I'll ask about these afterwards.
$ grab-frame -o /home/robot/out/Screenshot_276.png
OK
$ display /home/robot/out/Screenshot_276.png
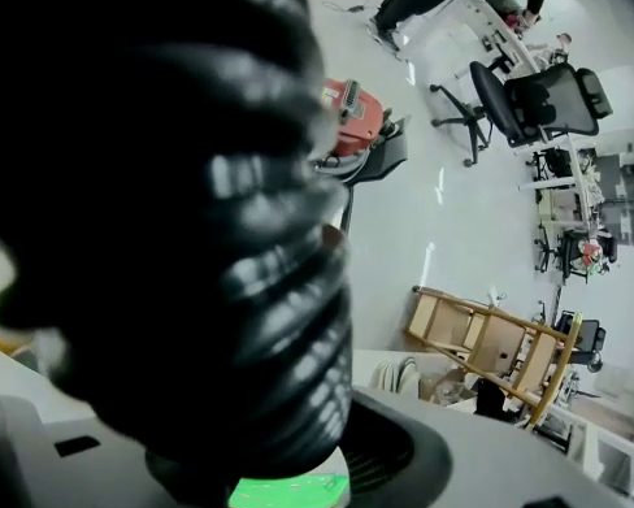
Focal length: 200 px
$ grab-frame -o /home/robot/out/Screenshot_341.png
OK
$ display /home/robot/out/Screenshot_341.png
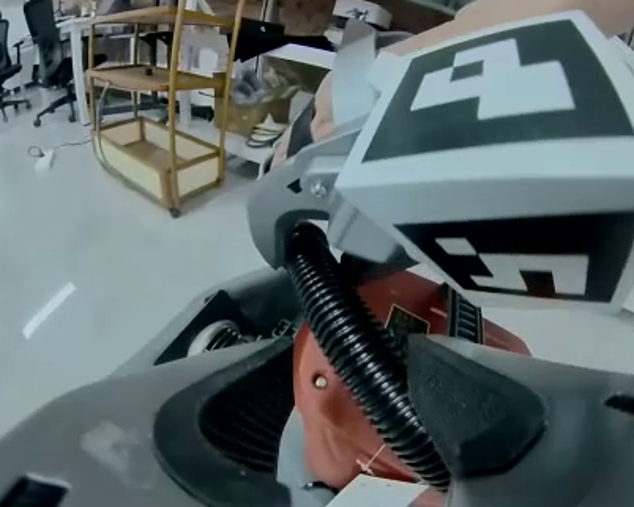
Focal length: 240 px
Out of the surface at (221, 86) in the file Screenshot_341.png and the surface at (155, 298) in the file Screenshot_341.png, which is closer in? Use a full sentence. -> Comparing the surface at (221, 86) in the file Screenshot_341.png and the surface at (155, 298) in the file Screenshot_341.png, the smaller distance from the camera belongs to the surface at (155, 298) in the file Screenshot_341.png.
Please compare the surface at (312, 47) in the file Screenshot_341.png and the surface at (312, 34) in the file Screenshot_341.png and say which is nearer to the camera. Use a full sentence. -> Comparing how far the surface at (312, 47) in the file Screenshot_341.png and the surface at (312, 34) in the file Screenshot_341.png are from the camera, the nearer is the surface at (312, 47) in the file Screenshot_341.png.
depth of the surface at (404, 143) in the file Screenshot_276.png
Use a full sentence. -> The z-distance from the camera to the surface at (404, 143) in the file Screenshot_276.png is 0.546 meters.
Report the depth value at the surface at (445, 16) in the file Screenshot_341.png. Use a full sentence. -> Seen from the camera, the surface at (445, 16) in the file Screenshot_341.png lies at a depth of 0.721 meters.
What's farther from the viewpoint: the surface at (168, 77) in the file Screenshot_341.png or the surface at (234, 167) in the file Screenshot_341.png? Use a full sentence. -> Of the surface at (168, 77) in the file Screenshot_341.png and the surface at (234, 167) in the file Screenshot_341.png, the more distant from the viewpoint is the surface at (234, 167) in the file Screenshot_341.png.
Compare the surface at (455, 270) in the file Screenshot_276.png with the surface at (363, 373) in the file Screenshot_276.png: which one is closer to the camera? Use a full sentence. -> Of the surface at (455, 270) in the file Screenshot_276.png and the surface at (363, 373) in the file Screenshot_276.png, the camera is closer to the surface at (363, 373) in the file Screenshot_276.png.
